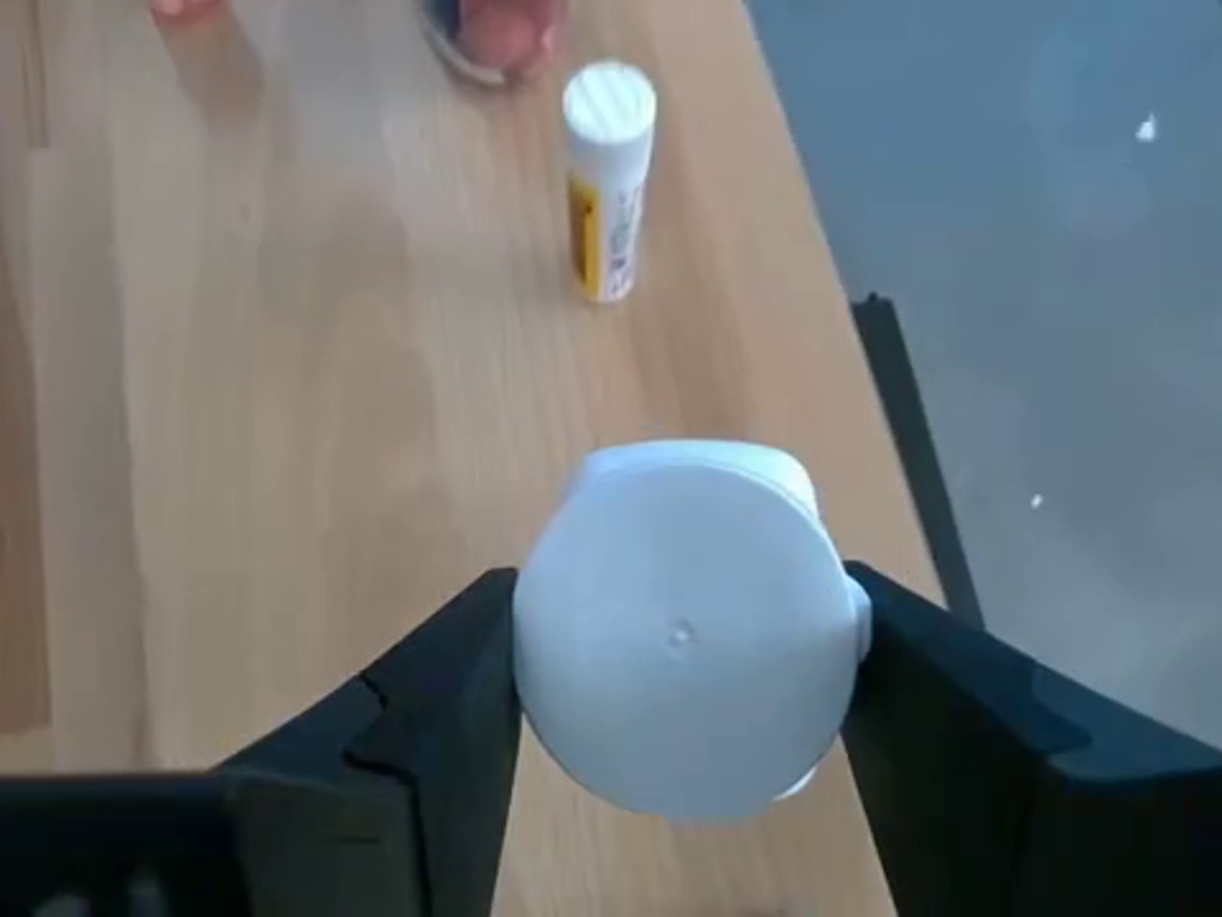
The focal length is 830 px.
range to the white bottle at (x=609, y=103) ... 155mm
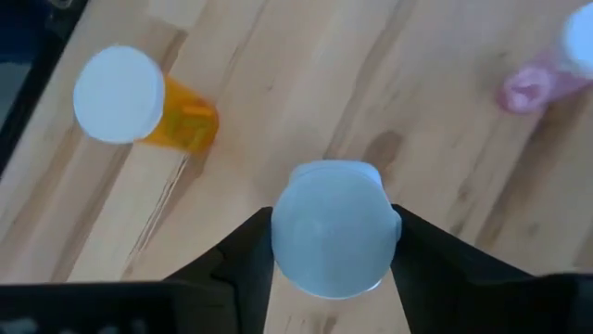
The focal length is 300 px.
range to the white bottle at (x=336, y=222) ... 87mm
